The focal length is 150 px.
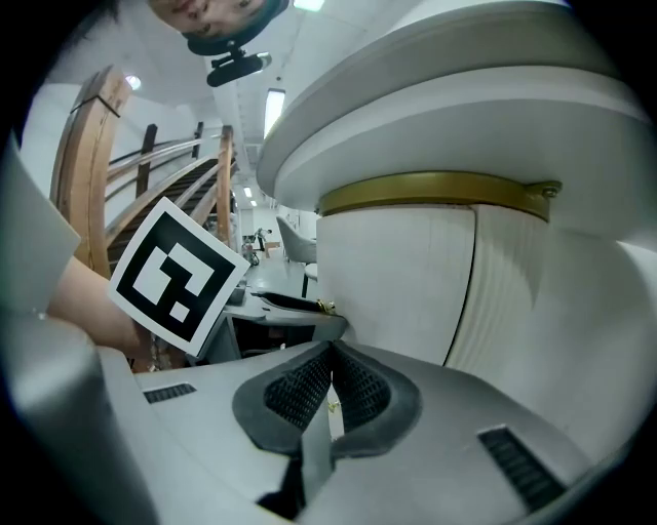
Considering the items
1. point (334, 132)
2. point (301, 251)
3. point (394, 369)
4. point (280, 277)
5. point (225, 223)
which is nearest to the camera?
point (394, 369)

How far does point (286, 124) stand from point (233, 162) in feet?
12.44

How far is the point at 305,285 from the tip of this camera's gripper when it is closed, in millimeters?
1261

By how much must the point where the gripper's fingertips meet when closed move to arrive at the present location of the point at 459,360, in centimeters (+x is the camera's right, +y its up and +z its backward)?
(12.7, -3.9, -0.1)

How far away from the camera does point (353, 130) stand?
74 millimetres

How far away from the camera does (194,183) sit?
104.6 centimetres

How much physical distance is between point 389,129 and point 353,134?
0.83 inches

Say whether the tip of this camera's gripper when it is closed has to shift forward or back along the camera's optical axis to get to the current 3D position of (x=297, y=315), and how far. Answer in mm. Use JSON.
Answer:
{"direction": "forward", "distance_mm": 23}

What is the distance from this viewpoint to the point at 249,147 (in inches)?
96.77

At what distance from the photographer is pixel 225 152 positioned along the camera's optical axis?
1703 mm

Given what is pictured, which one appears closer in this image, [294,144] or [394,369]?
[394,369]

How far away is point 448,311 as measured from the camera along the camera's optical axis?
109 mm

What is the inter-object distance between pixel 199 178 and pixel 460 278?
1927mm

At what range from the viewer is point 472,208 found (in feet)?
0.28

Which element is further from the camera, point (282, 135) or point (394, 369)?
point (282, 135)

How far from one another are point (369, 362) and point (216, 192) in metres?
2.65

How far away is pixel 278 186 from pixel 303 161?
3.25 inches

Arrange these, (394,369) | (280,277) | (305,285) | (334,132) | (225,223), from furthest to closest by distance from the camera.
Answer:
1. (280,277)
2. (225,223)
3. (305,285)
4. (334,132)
5. (394,369)

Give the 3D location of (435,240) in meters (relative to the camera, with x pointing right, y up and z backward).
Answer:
(0.081, 0.017, -0.108)

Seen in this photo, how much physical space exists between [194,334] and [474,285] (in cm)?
20.1

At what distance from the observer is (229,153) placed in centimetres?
180.0

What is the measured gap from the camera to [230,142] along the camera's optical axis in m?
1.75

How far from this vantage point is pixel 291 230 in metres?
0.84

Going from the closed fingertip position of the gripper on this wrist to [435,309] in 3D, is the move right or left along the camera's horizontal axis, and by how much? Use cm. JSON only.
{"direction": "right", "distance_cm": 9.5}

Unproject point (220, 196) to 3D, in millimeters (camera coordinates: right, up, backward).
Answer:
(-1598, 952, -1851)

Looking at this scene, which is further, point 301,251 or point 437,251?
point 301,251

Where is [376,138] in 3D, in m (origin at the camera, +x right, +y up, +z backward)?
(0.026, 0.073, -0.075)
